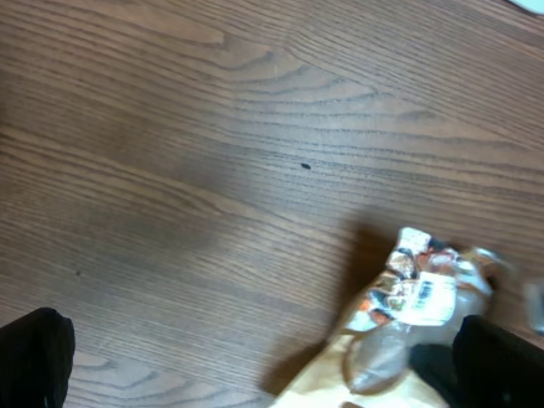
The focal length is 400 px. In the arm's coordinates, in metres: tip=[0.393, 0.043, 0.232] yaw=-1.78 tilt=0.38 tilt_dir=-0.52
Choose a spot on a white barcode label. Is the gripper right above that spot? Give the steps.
White barcode label: pixel (428, 311)
Where the gripper would land: (225, 203)
Offset right in the picture ≈ 0.167 m
Offset up in the picture ≈ -0.089 m
Picture right, in the arm's axes = (cos(yaw), sin(yaw)) = (cos(-1.78), sin(-1.78)) = (-0.208, -0.978)
Picture up, in the arm's axes = (-sin(yaw), cos(yaw)) = (0.978, -0.208)
Move = offset right × picture right + offset up × picture up = 0.167 × (-0.208, -0.978) + (-0.089) × (0.978, -0.208) = (-0.122, -0.145) m
Target = tip + move = (0.393, 0.043) + (-0.122, -0.145) = (0.271, -0.102) m
Distance to move = √((-0.122)² + (-0.145)²) = 0.189 m
Lined up (within 0.02 m)? 0.189 ≥ 0.02, so no
